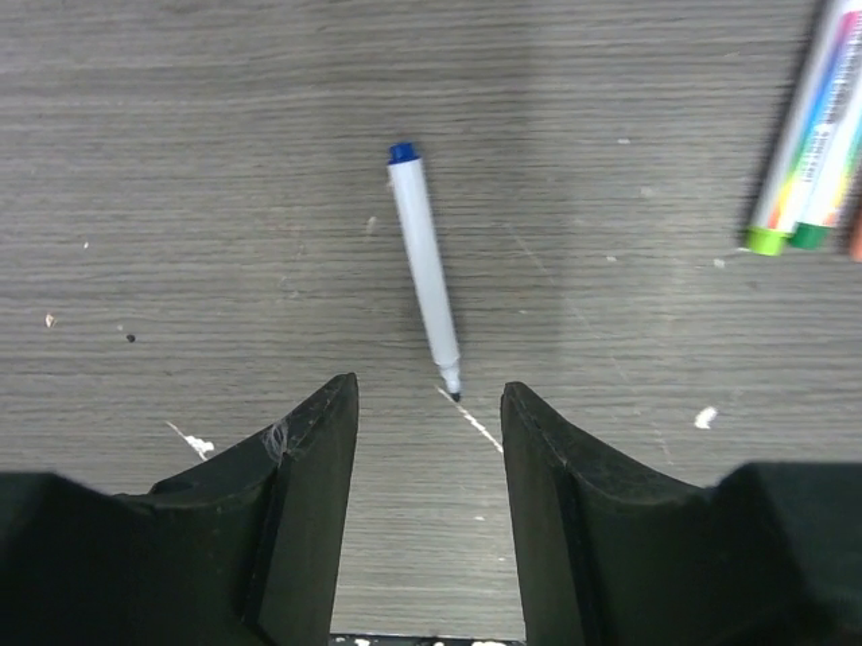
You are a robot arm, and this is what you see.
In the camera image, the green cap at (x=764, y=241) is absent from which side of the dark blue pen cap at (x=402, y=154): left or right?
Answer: left
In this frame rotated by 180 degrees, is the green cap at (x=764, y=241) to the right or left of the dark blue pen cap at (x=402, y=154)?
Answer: left
